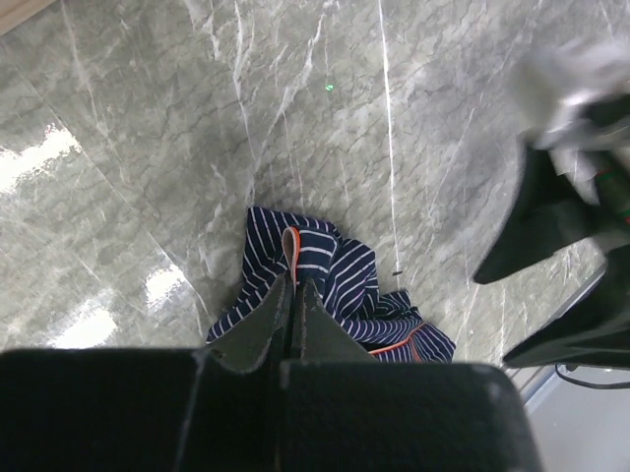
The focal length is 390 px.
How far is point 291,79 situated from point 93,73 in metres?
0.109

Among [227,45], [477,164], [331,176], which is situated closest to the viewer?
[227,45]

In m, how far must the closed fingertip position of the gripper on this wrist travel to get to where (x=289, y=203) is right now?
0.116

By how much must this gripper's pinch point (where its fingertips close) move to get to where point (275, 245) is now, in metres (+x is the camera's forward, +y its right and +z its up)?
(0.098, -0.019, 0.013)

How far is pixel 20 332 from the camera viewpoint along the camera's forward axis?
20.4 cm

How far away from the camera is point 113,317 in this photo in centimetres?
22.4

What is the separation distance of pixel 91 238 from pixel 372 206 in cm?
18.4

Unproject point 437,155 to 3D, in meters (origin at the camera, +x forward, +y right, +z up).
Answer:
(0.303, 0.098, 0.065)

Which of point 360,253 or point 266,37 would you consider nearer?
point 266,37

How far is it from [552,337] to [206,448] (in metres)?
0.222

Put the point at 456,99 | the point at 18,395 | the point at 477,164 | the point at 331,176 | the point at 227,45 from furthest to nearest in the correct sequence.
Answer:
1. the point at 477,164
2. the point at 456,99
3. the point at 331,176
4. the point at 227,45
5. the point at 18,395

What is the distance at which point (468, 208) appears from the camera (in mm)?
332

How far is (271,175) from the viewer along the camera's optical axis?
0.246 meters

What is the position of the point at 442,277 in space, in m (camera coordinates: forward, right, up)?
(0.336, 0.113, -0.034)

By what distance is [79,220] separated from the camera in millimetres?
205

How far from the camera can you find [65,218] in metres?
0.202

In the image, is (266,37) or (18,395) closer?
(18,395)

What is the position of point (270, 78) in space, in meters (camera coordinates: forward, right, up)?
(0.232, -0.026, 0.097)

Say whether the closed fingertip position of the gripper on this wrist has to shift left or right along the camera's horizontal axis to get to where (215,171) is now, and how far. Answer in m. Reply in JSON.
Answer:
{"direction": "left", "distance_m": 0.053}

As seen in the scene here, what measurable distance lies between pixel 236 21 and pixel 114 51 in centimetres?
6.8

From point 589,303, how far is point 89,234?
0.259 metres

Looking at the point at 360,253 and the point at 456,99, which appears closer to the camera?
the point at 360,253

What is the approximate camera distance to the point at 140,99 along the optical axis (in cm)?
20.4

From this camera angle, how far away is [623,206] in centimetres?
16.6

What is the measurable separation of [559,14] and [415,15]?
0.517ft

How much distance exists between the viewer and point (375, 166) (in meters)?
0.280

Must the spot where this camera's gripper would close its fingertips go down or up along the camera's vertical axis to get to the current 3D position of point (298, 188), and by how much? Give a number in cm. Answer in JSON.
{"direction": "up", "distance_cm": 5.1}
